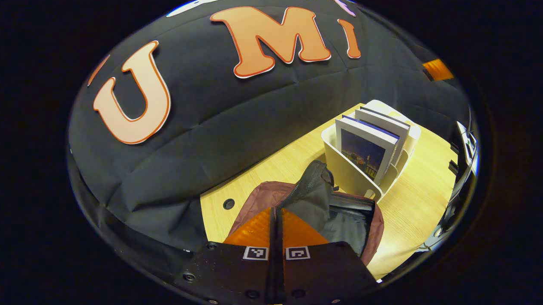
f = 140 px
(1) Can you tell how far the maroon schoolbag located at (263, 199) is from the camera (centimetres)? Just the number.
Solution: 35.1
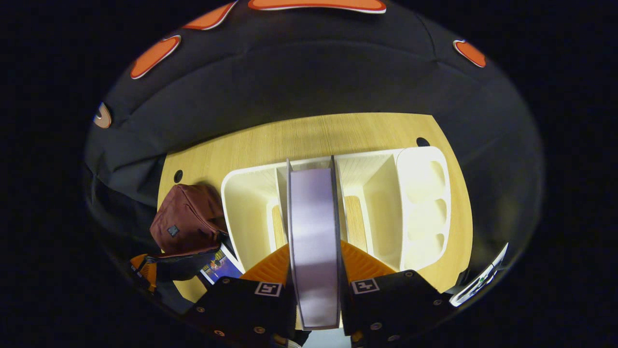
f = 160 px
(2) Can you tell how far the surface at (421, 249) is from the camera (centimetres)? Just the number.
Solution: 17.6
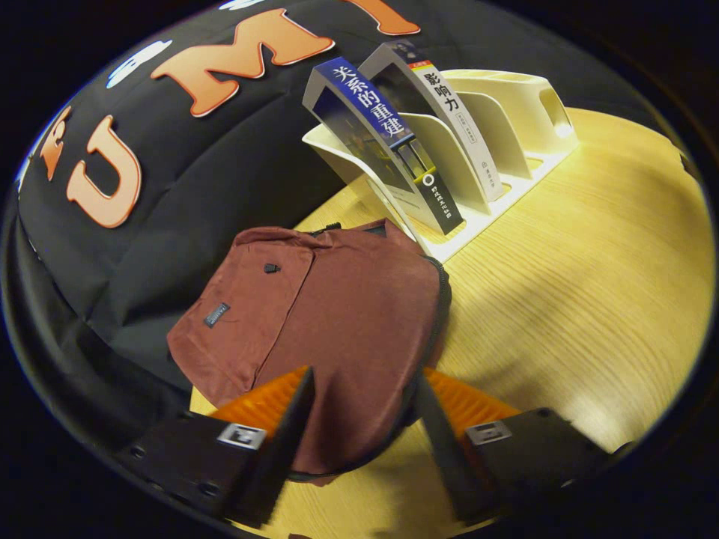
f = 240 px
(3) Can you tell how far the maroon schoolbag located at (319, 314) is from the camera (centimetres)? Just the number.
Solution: 22.9
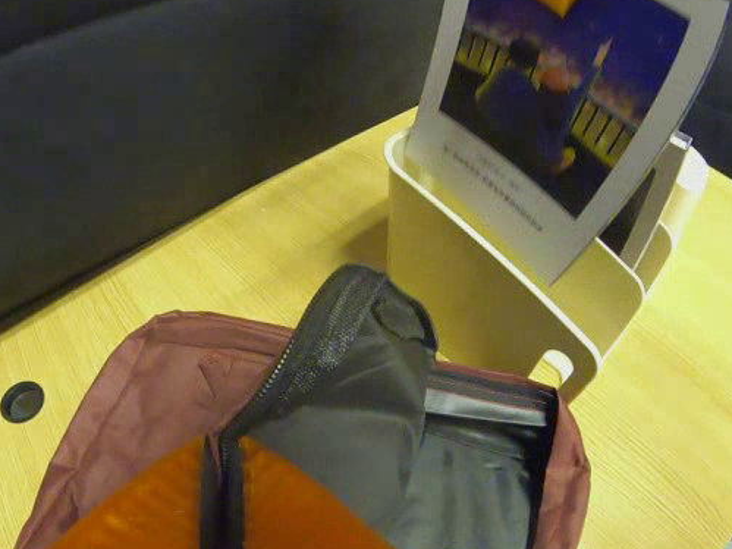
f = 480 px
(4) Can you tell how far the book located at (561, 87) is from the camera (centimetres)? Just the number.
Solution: 24.4
